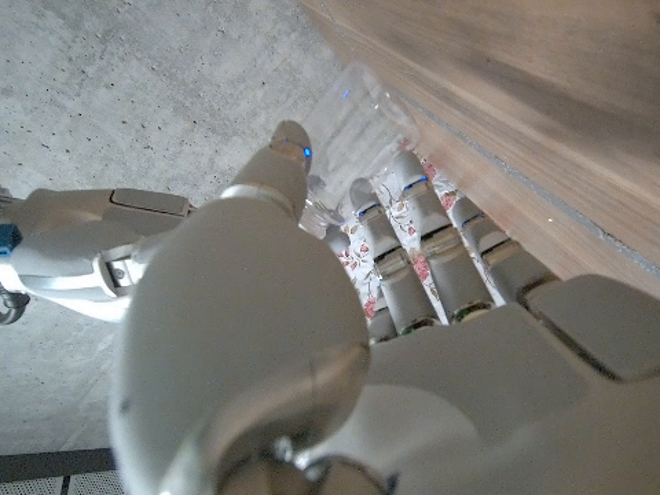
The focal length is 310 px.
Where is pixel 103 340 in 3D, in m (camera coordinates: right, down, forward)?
(-0.647, 0.248, 0.951)

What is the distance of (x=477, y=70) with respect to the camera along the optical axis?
0.190 metres

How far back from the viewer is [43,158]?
0.645m

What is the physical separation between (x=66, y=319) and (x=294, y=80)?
2.674 feet

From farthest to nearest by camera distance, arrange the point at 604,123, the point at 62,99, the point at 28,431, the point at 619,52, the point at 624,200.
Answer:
the point at 28,431, the point at 62,99, the point at 624,200, the point at 604,123, the point at 619,52

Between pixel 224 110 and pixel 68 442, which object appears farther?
pixel 68 442

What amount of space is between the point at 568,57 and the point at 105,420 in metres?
1.514

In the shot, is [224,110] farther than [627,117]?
Yes

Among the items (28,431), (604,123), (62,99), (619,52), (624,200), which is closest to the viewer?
(619,52)

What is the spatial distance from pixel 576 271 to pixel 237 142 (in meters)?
0.693

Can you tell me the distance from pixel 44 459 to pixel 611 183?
1.651 m

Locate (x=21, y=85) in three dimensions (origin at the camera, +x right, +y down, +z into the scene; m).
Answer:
(-0.511, -0.247, 0.575)

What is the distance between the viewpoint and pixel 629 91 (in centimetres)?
10.4

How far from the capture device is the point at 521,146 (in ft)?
0.699

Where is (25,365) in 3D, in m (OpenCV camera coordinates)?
(-0.816, 0.294, 0.910)

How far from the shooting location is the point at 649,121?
0.105 metres

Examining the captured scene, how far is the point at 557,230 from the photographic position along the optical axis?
0.277 metres

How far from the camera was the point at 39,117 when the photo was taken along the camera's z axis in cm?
60.7

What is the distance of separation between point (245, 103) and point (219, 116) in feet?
0.201

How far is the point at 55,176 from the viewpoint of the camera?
67.1cm

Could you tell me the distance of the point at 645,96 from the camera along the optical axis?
10.0cm

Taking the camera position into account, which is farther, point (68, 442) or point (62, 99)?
point (68, 442)

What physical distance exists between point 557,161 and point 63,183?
33.31 inches
